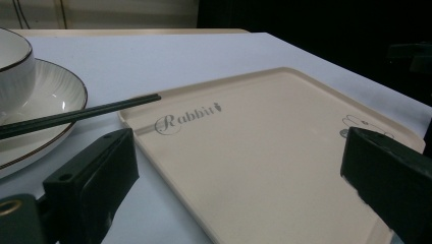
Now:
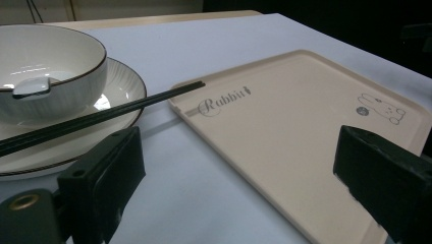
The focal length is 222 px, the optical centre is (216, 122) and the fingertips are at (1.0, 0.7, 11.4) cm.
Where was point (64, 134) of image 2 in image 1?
out of view
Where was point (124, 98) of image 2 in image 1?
[59, 107]
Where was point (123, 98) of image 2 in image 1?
[58, 107]
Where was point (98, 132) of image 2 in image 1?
[14, 150]
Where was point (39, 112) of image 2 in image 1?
out of view
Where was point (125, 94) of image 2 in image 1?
[62, 103]
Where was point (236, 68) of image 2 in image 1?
[209, 83]
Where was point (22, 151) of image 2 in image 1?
out of view
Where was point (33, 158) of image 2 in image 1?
out of view
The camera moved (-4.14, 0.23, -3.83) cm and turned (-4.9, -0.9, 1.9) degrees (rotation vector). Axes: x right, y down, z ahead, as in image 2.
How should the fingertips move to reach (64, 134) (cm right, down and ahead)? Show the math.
Match in image 1: out of view, so can't triangulate
Depth ~ 16.7 cm
Right of the camera = (x - centre x) * depth / focal length = (64 - 216) * 16.7 / 222 = -11.4 cm
Down from the camera = (y - centre y) * depth / focal length = (134 - 122) * 16.7 / 222 = 0.9 cm
From the fingertips = (right, down, depth) - fingertips = (-11.4, 0.9, 16.7) - (1.0, 0.7, 11.4) = (-12.4, 0.2, 5.3) cm
Would the fingertips close on that exact spot? no
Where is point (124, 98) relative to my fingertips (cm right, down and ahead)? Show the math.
Match in image 1: (59, 107)
Lens distortion: small
Without the rotation = (59, 107) rotated by (4.9, 0.9, -1.9) degrees = (62, 93)
Disparity in x = 62 - 124 = -62 px
Pixels from centre = 62 - 216 = -154 px
Depth = (focal length * move right - pixels from centre * move ahead) / disparity = (222 * (-4.14) - (-154) * (-3.83)) / (-62) = (-919.08 - 589.82) / (-62) = -1508.9 / (-62) = 24.3 cm
Right of the camera = (x - centre x) * depth / focal length = (124 - 216) * 24.3 / 222 = -10.1 cm
Down from the camera = (y - centre y) * depth / focal length = (98 - 122) * 24.3 / 222 = -2.6 cm
From the fingertips = (right, down, depth) - fingertips = (-10.1, -2.6, 24.3) - (1.0, 0.7, 11.4) = (-11.1, -3.3, 12.9) cm
Would the fingertips close on that exact spot? no
